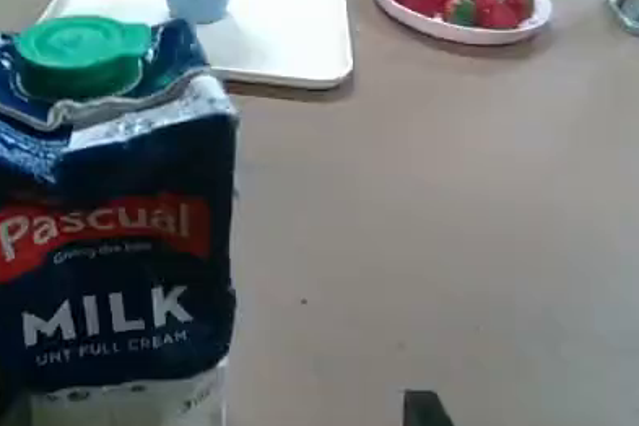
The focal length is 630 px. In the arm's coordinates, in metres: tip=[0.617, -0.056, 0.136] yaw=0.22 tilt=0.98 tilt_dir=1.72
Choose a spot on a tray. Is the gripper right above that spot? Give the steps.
Tray: pixel (282, 34)
Going straight down, the gripper lands: below the image
Gap right in the image ≈ 0.044 m
Gap up in the image ≈ 0.428 m
Image right, in the arm's axes = (cos(yaw), sin(yaw)) = (cos(0.22), sin(0.22)) = (0.976, 0.218)
Image up, in the arm's axes = (-sin(yaw), cos(yaw)) = (-0.218, 0.976)
Move = gap right × image right + gap up × image up = 0.044 × (0.976, 0.218) + 0.428 × (-0.218, 0.976) = (-0.050, 0.427) m
New position = tip + move = (0.617, -0.056) + (-0.050, 0.427) = (0.567, 0.371) m
Length of the move = √((-0.050)² + 0.427²) = 0.430 m
Lined up (within 0.02 m)? 0.430 ≥ 0.02, so no
